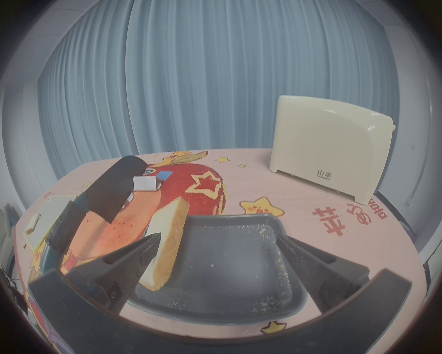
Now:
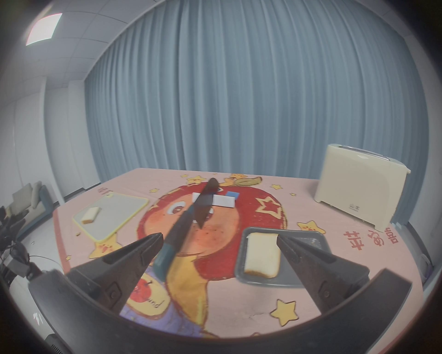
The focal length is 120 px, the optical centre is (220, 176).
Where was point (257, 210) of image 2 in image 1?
[187, 190]
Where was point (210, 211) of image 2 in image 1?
[129, 199]
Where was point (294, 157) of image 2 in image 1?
[254, 131]
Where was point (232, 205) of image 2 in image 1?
[155, 188]
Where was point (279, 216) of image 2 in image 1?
[215, 196]
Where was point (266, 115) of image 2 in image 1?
[220, 87]
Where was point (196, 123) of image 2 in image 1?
[144, 104]
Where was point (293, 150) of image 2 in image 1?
[252, 124]
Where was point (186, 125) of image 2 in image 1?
[134, 108]
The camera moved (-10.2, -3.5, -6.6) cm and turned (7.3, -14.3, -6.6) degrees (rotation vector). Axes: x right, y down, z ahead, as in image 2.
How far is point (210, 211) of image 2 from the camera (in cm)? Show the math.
Match in image 1: (129, 199)
Lens distortion: too large to triangulate
Depth by eye ≈ 28.8 cm
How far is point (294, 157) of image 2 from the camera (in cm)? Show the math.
Match in image 1: (254, 131)
Lens distortion: too large to triangulate
Depth by eye ≈ 84.7 cm
